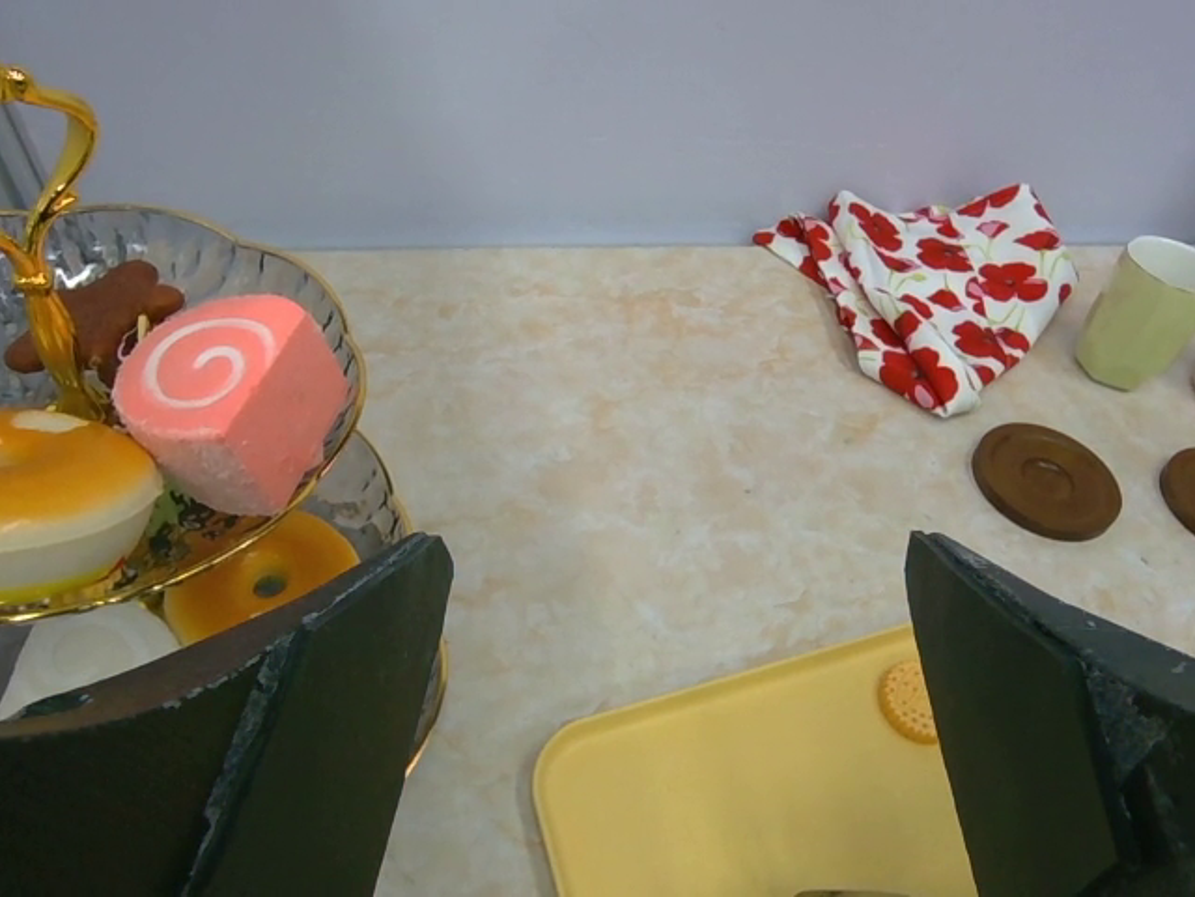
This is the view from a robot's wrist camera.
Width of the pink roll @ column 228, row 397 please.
approximately 0.06 m
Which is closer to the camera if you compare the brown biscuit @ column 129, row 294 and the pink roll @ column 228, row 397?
the pink roll
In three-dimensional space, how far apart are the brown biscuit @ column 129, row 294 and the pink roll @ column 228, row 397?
approximately 0.07 m
